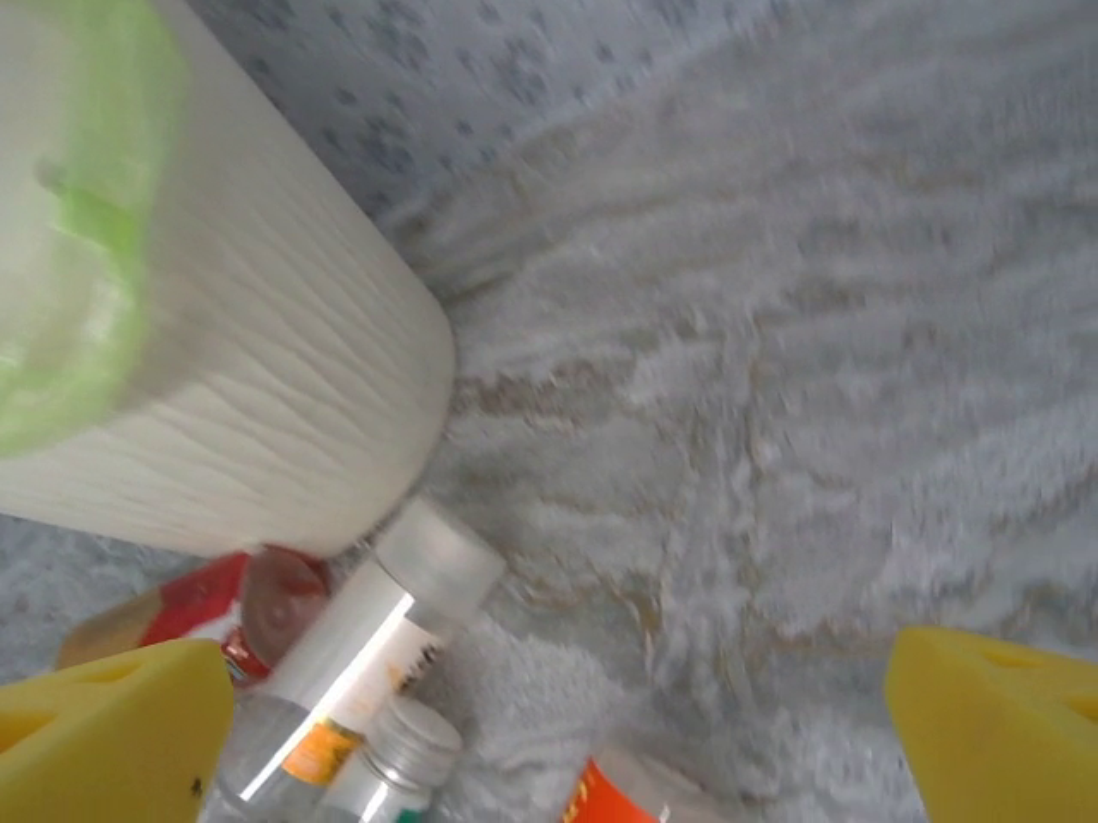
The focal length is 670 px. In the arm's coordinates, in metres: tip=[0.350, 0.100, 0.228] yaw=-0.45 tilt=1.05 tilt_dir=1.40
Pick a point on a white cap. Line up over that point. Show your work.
White cap: at (429, 549)
Going straight down, the gripper lands at: (797, 753)
Offset right in the image ≈ -0.137 m
Offset up in the image ≈ 0.088 m
Image right, in the arm's axes = (cos(yaw), sin(yaw)) = (cos(-0.45), sin(-0.45)) = (0.900, -0.435)
Image up, in the arm's axes = (-sin(yaw), cos(yaw)) = (0.435, 0.900)
Move = offset right × image right + offset up × image up = -0.137 × (0.900, -0.435) + 0.088 × (0.435, 0.900) = (-0.085, 0.139) m
Goal = tip + move = (0.350, 0.100) + (-0.085, 0.139) = (0.265, 0.239) m
Length of the move = √((-0.085)² + 0.139²) = 0.163 m
Lined up already (within 0.02 m)? 0.163 ≥ 0.02, so no
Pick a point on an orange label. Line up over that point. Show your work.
Orange label: at (314, 762)
Going straight down, the gripper lands at: (797, 753)
Offset right in the image ≈ -0.198 m
Offset up in the image ≈ 0.003 m
Image right, in the arm's axes = (cos(yaw), sin(yaw)) = (cos(-0.45), sin(-0.45)) = (0.900, -0.435)
Image up, in the arm's axes = (-sin(yaw), cos(yaw)) = (0.435, 0.900)
Move = offset right × image right + offset up × image up = -0.198 × (0.900, -0.435) + 0.003 × (0.435, 0.900) = (-0.177, 0.089) m
Goal = tip + move = (0.350, 0.100) + (-0.177, 0.089) = (0.173, 0.189) m
Length of the move = √((-0.177)² + 0.089²) = 0.198 m
Lined up already (within 0.02 m)? 0.198 ≥ 0.02, so no
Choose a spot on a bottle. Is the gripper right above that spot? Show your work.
Bottle: at (405, 600)
Going straight down, the gripper lands at: (797, 753)
Offset right in the image ≈ -0.151 m
Offset up in the image ≈ 0.067 m
Image right, in the arm's axes = (cos(yaw), sin(yaw)) = (cos(-0.45), sin(-0.45)) = (0.900, -0.435)
Image up, in the arm's axes = (-sin(yaw), cos(yaw)) = (0.435, 0.900)
Move = offset right × image right + offset up × image up = -0.151 × (0.900, -0.435) + 0.067 × (0.435, 0.900) = (-0.107, 0.126) m
Goal = tip + move = (0.350, 0.100) + (-0.107, 0.126) = (0.243, 0.226) m
Length of the move = √((-0.107)² + 0.126²) = 0.165 m
Lined up (within 0.02 m)? 0.165 ≥ 0.02, so no
